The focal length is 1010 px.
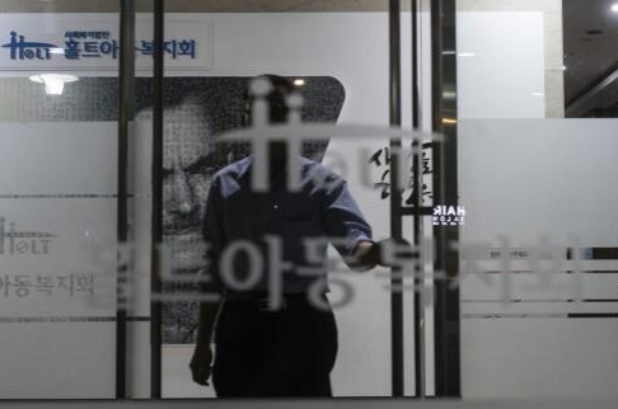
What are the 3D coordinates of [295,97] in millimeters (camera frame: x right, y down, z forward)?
(-39, -317, 2986)

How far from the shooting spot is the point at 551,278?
10.1ft

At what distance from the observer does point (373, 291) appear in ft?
9.76

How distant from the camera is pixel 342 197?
2.93 m

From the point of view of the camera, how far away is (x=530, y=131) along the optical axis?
10.4 ft

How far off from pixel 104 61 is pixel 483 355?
4.91 feet

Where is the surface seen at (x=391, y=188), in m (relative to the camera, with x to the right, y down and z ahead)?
(0.24, -0.05, 2.95)

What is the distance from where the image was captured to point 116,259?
298 centimetres

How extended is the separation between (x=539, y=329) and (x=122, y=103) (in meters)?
1.47

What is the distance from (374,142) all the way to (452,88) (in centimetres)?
39

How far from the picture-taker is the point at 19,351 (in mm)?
3125

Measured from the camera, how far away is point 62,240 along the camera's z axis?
10.1 feet

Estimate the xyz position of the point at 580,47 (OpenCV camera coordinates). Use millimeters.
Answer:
(861, -498, 3181)

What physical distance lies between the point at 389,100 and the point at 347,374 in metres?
0.83

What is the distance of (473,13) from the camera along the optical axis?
10.2 feet

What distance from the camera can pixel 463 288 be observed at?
305 centimetres

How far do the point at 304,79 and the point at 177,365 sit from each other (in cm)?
95

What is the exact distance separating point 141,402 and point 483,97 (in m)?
1.42
